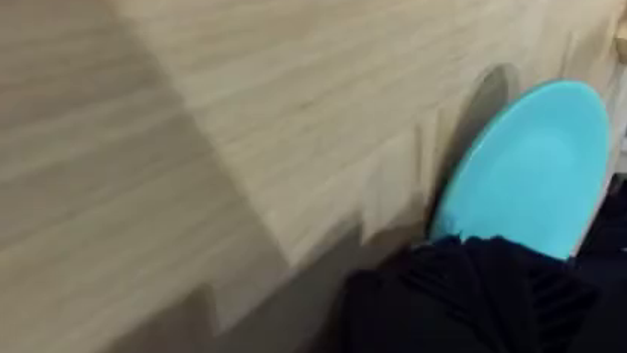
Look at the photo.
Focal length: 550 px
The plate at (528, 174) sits 225mm from the camera.
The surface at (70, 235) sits 75mm from the camera.
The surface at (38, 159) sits 68mm from the camera.
